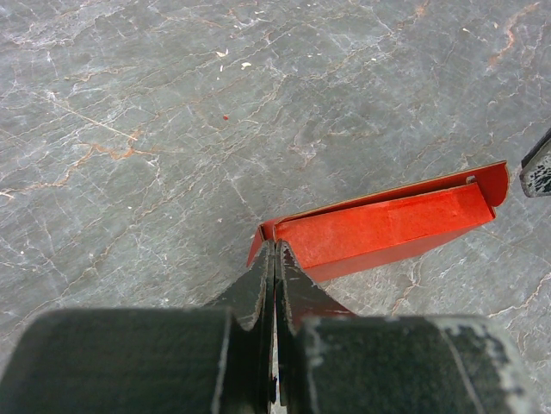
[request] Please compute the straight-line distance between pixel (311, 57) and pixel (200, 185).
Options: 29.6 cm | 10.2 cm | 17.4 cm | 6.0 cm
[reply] 17.4 cm
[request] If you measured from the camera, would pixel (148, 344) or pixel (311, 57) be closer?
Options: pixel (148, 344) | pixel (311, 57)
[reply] pixel (148, 344)
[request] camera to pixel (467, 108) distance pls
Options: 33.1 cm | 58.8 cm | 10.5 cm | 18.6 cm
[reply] 33.1 cm
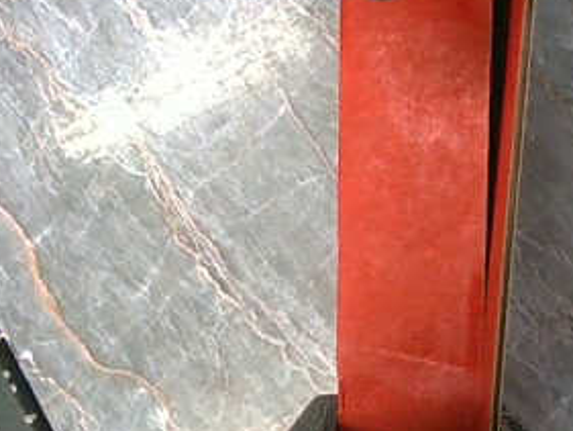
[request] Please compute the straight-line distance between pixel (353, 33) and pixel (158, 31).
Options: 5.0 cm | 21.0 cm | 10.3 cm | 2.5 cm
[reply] 10.3 cm
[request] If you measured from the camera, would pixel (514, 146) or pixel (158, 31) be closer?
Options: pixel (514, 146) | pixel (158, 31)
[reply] pixel (514, 146)
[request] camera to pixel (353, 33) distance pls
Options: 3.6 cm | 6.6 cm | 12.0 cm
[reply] 12.0 cm
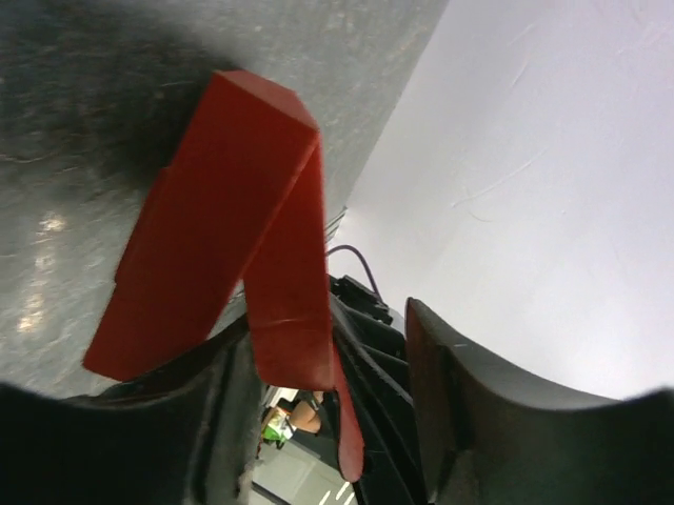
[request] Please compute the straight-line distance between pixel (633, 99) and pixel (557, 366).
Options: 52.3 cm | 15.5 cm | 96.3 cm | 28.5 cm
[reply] 52.3 cm
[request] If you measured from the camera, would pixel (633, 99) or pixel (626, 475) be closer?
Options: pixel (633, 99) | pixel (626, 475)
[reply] pixel (626, 475)
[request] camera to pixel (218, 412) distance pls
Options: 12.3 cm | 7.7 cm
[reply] 7.7 cm
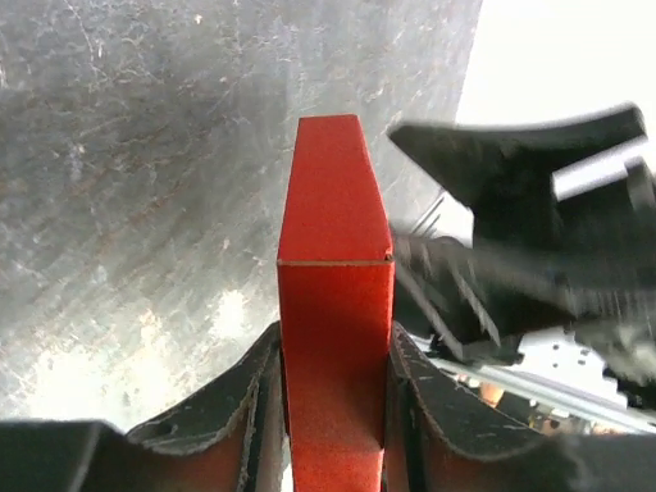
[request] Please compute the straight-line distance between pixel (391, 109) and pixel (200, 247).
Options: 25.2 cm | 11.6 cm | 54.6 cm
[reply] 25.2 cm
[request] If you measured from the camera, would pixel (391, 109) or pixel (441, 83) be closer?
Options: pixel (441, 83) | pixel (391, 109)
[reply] pixel (391, 109)
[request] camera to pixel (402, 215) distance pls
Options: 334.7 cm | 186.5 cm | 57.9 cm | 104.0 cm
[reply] 57.9 cm
